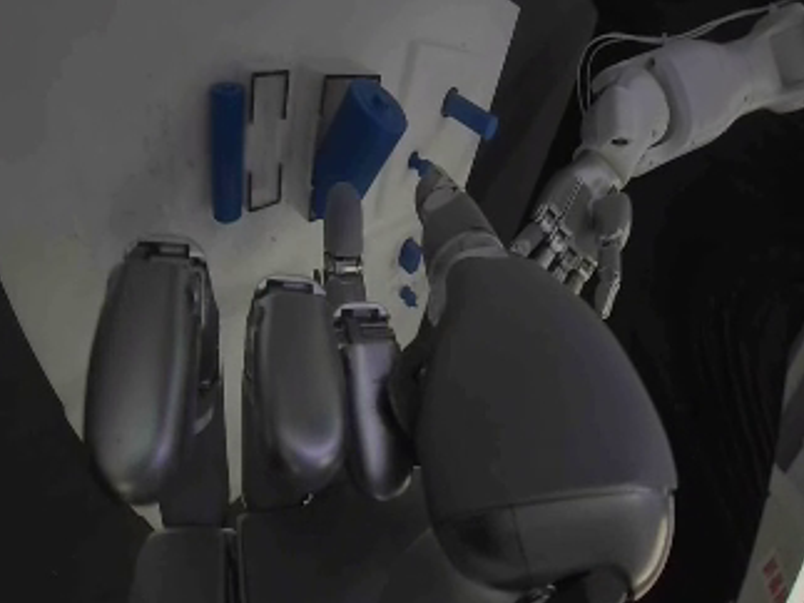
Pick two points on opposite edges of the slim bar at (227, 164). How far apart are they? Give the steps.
Real size ≈ 5.3 cm
Edge pixels: (227, 83), (227, 223)
Size in pixels = 223 − 83 = 140 px
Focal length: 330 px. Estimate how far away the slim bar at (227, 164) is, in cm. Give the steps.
Depth = focal length × real size ÷ size in pixels = 330 × 5.3 ÷ 140 = 12.5 cm
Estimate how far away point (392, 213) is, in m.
0.281
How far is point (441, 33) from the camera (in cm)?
22.2
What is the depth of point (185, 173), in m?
0.129
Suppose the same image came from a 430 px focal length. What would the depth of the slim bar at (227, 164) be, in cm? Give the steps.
Depth = focal length × real size ÷ size in pixels = 430 × 5.3 ÷ 140 = 16.3 cm
